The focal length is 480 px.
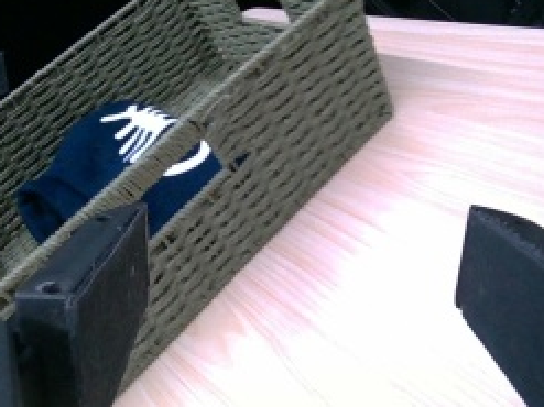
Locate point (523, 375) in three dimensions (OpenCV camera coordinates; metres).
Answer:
(0.041, 0.028, 0.080)

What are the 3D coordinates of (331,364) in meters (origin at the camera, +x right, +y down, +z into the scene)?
(0.034, 0.093, 0.279)

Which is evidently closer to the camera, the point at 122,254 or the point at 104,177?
the point at 122,254

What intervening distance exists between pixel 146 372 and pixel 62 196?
176 millimetres

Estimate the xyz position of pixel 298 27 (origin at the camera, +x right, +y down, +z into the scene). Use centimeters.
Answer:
(1.7, -11.6, 31.3)

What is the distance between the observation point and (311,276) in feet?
1.07

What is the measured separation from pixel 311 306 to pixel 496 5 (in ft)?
4.10

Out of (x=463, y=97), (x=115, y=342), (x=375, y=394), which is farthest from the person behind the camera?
(x=463, y=97)

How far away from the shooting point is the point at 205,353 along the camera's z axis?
31.7 centimetres

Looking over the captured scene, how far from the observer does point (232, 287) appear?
345 millimetres

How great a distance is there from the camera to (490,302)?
9.0cm

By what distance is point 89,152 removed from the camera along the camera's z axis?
0.44m

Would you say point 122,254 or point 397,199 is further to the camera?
point 397,199

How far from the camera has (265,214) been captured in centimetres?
34.7

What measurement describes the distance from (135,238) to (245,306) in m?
0.25

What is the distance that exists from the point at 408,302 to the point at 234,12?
33.2 cm

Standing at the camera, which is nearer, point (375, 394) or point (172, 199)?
point (375, 394)

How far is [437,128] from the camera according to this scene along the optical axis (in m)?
0.37

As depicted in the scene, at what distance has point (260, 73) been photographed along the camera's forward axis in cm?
30.6

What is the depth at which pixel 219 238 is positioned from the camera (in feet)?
1.08

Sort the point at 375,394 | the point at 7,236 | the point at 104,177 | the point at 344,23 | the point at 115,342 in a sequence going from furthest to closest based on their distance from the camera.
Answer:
the point at 7,236, the point at 104,177, the point at 344,23, the point at 375,394, the point at 115,342

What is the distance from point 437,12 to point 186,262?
1353 mm

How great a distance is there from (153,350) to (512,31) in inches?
15.23
